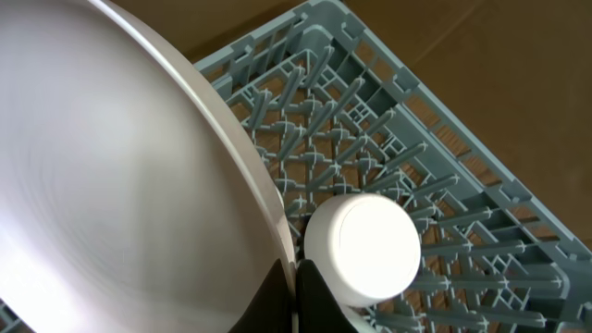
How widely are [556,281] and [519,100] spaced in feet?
0.77

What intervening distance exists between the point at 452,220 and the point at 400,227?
143mm

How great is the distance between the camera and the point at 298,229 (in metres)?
0.35

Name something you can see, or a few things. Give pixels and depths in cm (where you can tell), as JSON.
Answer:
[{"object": "white upturned vessel", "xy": [363, 250], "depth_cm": 28.1}, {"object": "white plate", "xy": [120, 185]}, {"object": "grey dish rack", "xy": [444, 157], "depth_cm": 38.8}]

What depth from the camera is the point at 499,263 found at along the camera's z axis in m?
0.40

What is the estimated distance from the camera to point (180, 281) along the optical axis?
0.12m

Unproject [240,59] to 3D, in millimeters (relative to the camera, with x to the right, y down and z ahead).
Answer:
(-58, -116, 330)

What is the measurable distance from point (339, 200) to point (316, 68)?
0.580ft

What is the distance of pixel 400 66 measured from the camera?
358mm

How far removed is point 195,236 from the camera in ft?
0.37

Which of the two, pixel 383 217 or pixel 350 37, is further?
pixel 350 37

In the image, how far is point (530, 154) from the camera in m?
0.42

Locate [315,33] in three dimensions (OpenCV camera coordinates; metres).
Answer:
(0.030, -0.176, 0.401)

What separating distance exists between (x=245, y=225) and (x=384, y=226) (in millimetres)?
222

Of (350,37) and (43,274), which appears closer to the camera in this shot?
(43,274)

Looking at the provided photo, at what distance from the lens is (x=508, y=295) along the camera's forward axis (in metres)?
0.39

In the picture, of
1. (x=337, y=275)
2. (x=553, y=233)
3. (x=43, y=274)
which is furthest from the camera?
(x=553, y=233)

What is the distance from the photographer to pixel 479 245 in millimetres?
396
